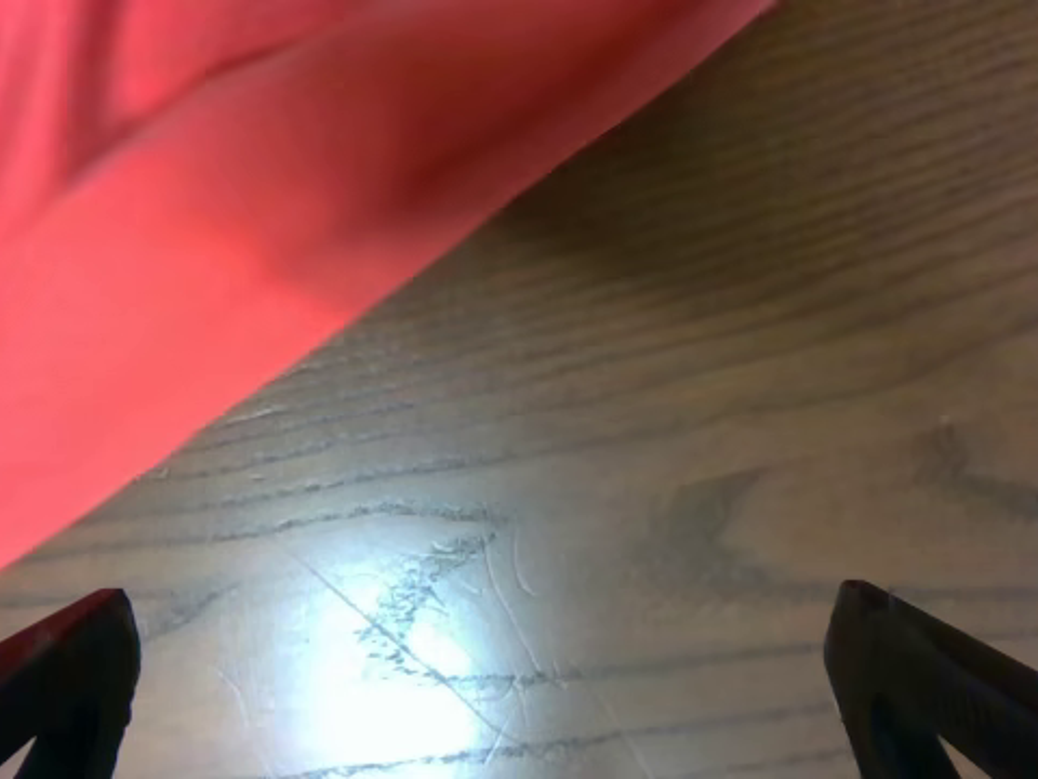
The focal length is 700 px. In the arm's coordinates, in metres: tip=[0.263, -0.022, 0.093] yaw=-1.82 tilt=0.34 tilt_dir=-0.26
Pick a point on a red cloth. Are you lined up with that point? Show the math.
Red cloth: at (171, 174)
Going straight down, the gripper lands at: (476, 477)
Offset right in the image ≈ -0.083 m
Offset up in the image ≈ 0.083 m
Image right, in the arm's axes = (cos(yaw), sin(yaw)) = (cos(-1.82), sin(-1.82)) = (-0.247, -0.969)
Image up, in the arm's axes = (-sin(yaw), cos(yaw)) = (0.969, -0.247)
Move = offset right × image right + offset up × image up = -0.083 × (-0.247, -0.969) + 0.083 × (0.969, -0.247) = (0.101, 0.060) m
Target = tip + move = (0.263, -0.022) + (0.101, 0.060) = (0.364, 0.038) m
Distance to move = √(0.101² + 0.060²) = 0.117 m
Lined up (within 0.02 m)? 0.117 ≥ 0.02, so no
